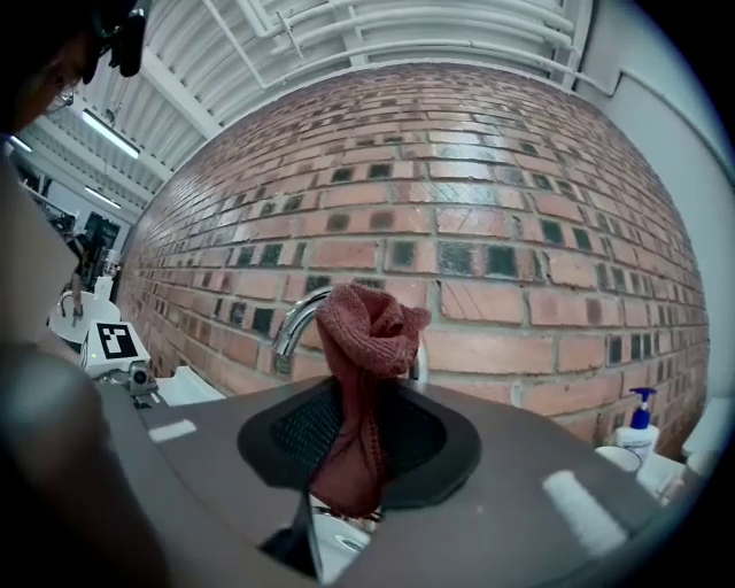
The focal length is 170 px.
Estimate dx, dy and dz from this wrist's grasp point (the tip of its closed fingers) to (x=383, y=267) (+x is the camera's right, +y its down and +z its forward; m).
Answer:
(0.031, -0.087, 0.138)

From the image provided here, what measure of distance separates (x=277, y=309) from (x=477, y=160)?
466 millimetres

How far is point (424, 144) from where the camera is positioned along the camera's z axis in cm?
29.8

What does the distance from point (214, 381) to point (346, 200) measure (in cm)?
45.7

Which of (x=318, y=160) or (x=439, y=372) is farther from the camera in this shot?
(x=318, y=160)

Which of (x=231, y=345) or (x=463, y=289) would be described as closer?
(x=463, y=289)

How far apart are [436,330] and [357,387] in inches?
5.77

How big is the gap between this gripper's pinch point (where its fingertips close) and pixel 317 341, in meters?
0.148

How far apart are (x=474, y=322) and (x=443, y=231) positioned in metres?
0.135

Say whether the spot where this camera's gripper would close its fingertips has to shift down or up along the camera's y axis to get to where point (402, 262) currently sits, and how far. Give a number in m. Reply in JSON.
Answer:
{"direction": "up", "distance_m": 0.093}

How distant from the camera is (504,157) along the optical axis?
24.7 cm

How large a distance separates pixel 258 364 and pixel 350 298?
0.261 metres

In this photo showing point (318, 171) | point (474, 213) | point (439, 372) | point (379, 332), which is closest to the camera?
point (379, 332)

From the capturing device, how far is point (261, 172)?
41.6 centimetres

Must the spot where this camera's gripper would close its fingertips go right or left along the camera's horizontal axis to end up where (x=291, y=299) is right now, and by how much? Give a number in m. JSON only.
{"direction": "left", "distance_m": 0.115}

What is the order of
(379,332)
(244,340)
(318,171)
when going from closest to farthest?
(379,332), (244,340), (318,171)

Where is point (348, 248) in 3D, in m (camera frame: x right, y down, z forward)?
(-0.028, -0.066, 0.266)

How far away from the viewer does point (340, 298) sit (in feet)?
0.327

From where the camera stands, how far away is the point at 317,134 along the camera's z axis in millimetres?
404

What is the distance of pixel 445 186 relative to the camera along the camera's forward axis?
257 millimetres

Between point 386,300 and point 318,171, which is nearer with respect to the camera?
point 386,300

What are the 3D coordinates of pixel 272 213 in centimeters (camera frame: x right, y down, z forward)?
(-20.7, -17.2, 33.9)

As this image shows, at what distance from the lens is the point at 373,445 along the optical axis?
0.084 meters

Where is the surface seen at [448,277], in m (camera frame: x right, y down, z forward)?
(0.110, -0.018, 0.219)

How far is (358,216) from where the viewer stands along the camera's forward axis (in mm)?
278

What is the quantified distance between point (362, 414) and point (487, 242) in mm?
260

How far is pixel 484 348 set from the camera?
0.185 m
